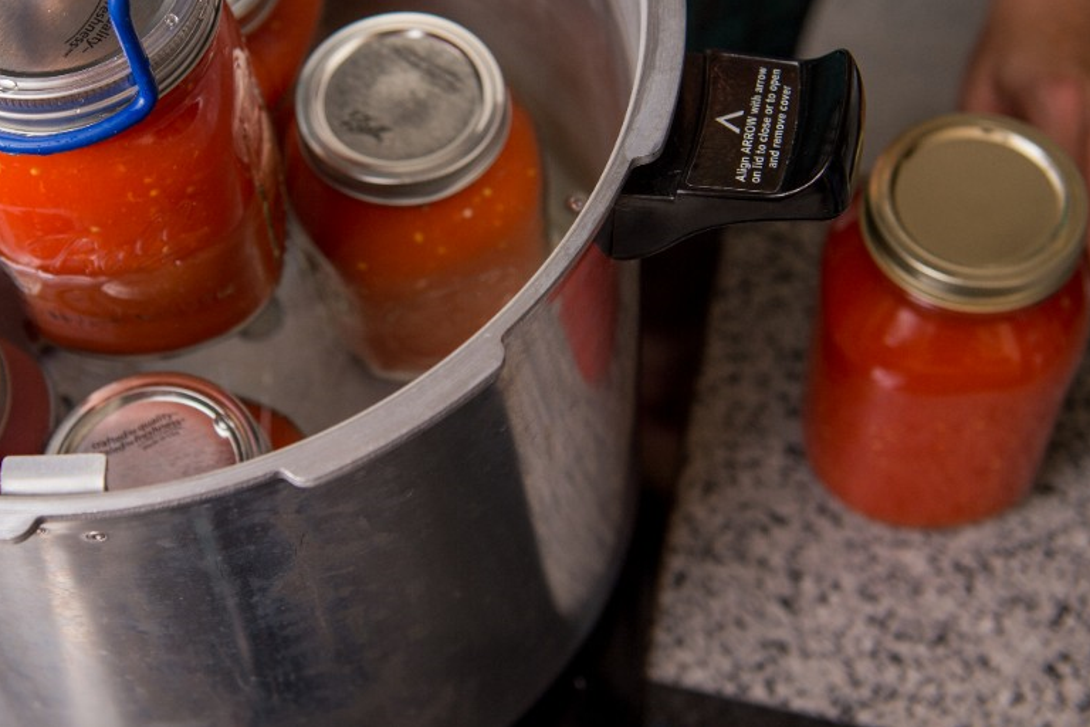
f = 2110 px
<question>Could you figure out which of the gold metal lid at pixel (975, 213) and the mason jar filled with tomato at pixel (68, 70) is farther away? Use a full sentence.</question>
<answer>Between the gold metal lid at pixel (975, 213) and the mason jar filled with tomato at pixel (68, 70), the object deeper in the scene is the gold metal lid.</answer>
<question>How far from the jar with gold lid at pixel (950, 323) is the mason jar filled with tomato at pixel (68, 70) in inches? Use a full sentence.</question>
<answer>The straight-line distance between the mason jar filled with tomato at pixel (68, 70) and the jar with gold lid at pixel (950, 323) is 11.5 inches.</answer>
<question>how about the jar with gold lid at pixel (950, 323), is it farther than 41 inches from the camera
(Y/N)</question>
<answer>N.</answer>
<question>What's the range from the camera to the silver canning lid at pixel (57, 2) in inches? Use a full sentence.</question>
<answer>The silver canning lid at pixel (57, 2) lies at roughly 23.7 inches from the camera.</answer>
